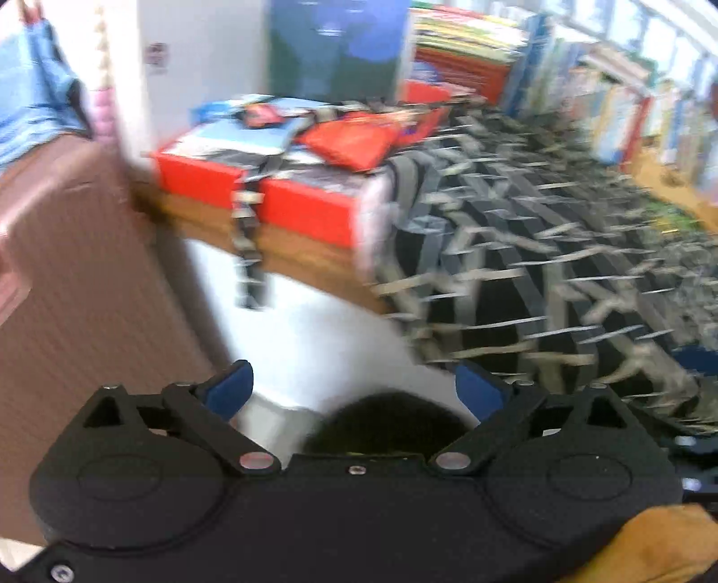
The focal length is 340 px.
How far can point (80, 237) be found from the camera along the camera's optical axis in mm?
238

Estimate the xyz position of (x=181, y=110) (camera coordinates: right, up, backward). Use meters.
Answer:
(-0.225, 0.222, -0.349)

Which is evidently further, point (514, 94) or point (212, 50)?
point (514, 94)

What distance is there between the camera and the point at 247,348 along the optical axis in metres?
0.638

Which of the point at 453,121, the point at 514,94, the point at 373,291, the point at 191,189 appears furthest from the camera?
the point at 514,94

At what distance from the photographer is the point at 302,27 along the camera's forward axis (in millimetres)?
376

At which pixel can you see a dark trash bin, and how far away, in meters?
(386, 422), 0.527 meters

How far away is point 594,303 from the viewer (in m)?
0.300

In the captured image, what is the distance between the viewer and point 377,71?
1.338 feet

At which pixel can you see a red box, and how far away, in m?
(305, 202), 0.297 m

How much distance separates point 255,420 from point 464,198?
2.376 ft

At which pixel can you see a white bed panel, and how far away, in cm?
(314, 341), 50.4 cm

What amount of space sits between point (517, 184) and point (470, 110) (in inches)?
7.13

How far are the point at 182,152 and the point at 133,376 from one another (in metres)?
0.299

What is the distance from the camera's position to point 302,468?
0.187 feet

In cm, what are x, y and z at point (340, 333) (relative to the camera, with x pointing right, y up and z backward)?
(-2.2, -7.0, -45.8)

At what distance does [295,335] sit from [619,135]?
0.857 meters

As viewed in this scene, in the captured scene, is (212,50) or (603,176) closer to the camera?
(212,50)

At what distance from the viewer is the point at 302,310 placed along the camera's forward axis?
458 millimetres

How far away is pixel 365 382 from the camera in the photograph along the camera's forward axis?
1.741 feet
